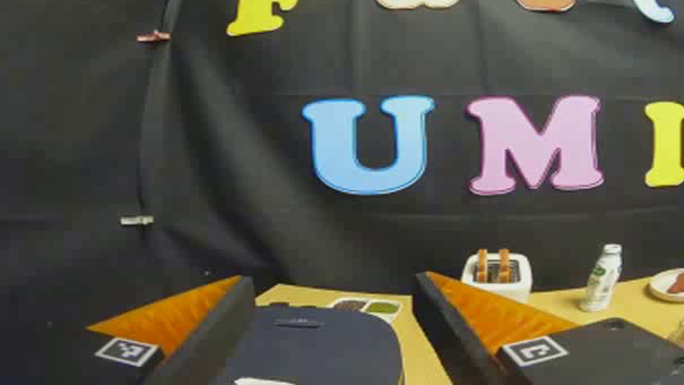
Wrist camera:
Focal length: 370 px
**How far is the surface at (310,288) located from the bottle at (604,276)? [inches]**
I'd say 28.9 inches.

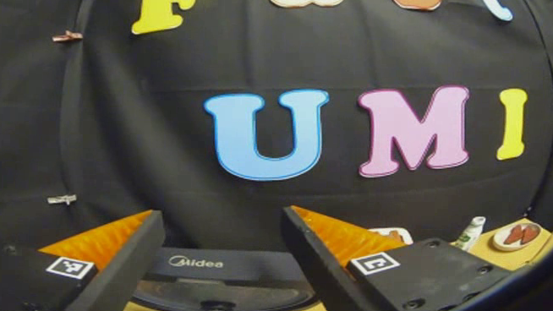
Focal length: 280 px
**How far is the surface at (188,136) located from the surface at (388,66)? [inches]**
I'd say 23.9 inches.

